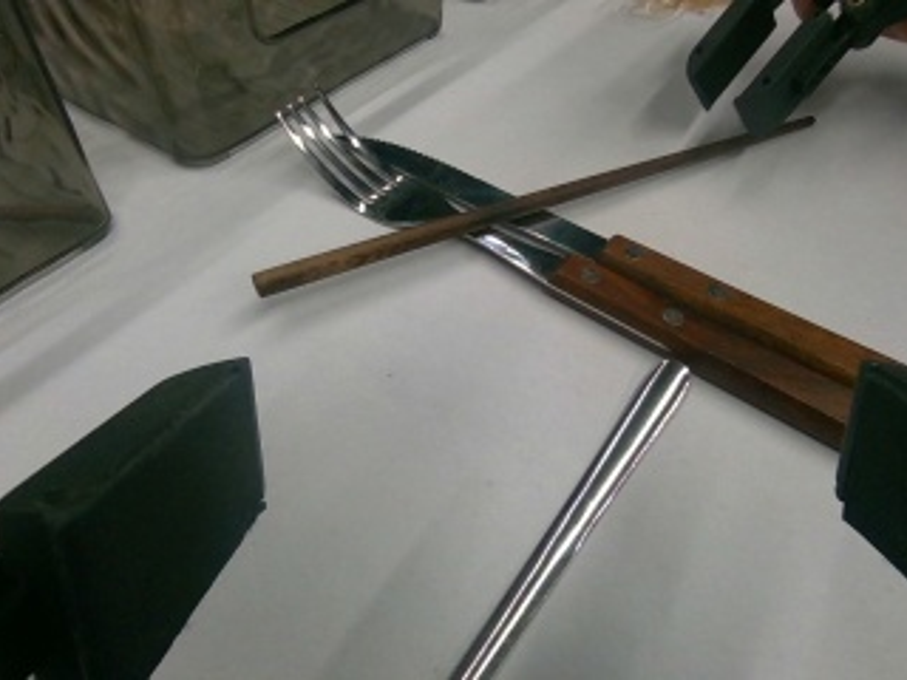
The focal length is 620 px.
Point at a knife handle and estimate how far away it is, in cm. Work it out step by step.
Location: (783, 386)
Edges: (692, 368), (716, 320)
Apparent span = sqrt((716 - 692)^2 + (368 - 320)^2) = 54 px
True span ≈ 1.5 cm
Distance from the camera = focal length * true span / apparent span = 620 * 1.5 / 54 = 17.2 cm
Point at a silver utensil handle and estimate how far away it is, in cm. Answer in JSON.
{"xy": [661, 389], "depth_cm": 16.7}
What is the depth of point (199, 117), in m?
0.20
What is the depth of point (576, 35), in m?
0.31
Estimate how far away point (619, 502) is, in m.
0.14
